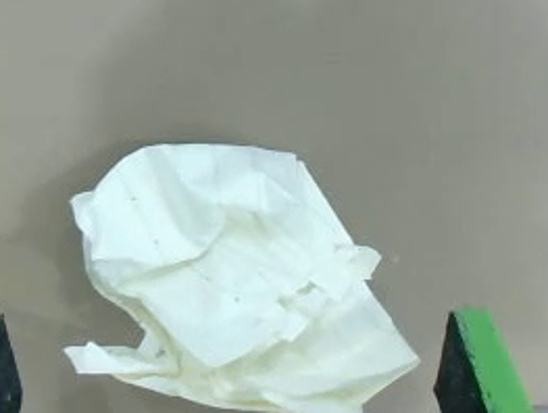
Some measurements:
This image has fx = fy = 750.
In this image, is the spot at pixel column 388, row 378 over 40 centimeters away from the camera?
No

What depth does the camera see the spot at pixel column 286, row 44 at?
15.2 centimeters

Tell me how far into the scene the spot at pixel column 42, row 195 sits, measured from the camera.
15.8 centimeters

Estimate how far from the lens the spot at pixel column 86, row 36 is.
14.8 centimeters

